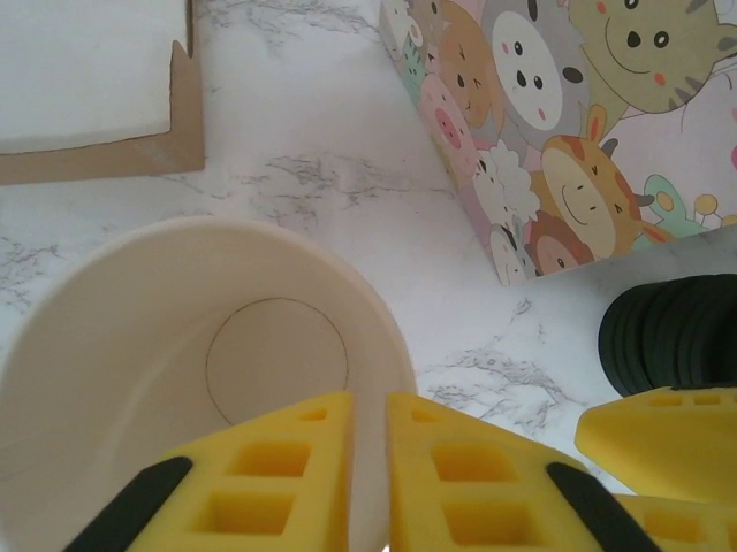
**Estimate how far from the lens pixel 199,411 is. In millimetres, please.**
I'd say 151 millimetres.

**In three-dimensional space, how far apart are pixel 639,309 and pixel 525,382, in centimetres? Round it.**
It comes to 9 centimetres.

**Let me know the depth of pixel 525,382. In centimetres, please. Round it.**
Pixel 525,382 sits about 31 centimetres away.

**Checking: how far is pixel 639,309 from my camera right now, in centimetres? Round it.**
Close to 28 centimetres.

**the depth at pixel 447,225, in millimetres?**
Looks like 317 millimetres.

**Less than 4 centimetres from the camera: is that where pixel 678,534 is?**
no

